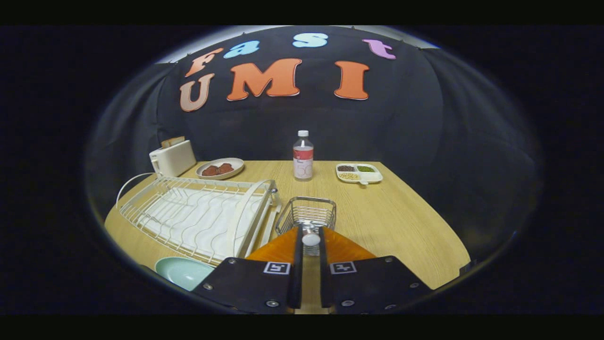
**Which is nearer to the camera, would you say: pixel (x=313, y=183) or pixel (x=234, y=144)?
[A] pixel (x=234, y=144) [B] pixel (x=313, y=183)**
[B] pixel (x=313, y=183)

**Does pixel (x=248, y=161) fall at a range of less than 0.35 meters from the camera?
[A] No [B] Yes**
[A] No

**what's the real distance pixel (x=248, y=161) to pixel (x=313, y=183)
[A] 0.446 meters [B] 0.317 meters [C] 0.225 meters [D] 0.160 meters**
[B] 0.317 meters

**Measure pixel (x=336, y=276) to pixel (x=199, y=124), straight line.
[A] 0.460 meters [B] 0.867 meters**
[B] 0.867 meters

